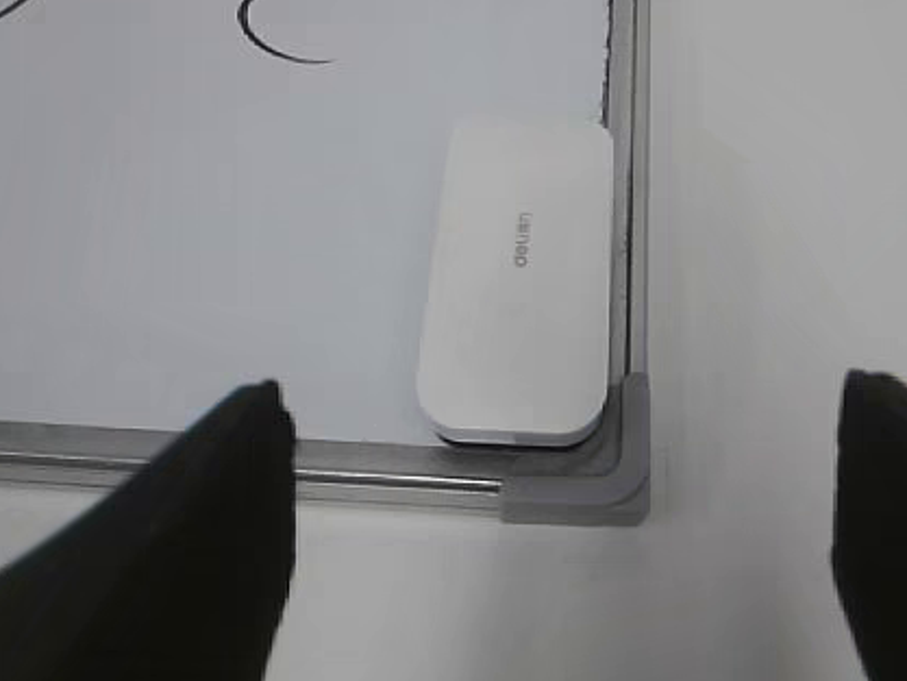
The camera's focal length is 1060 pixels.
the white eraser width, estimated (mm): 59
measured depth of the white eraser (mm): 344
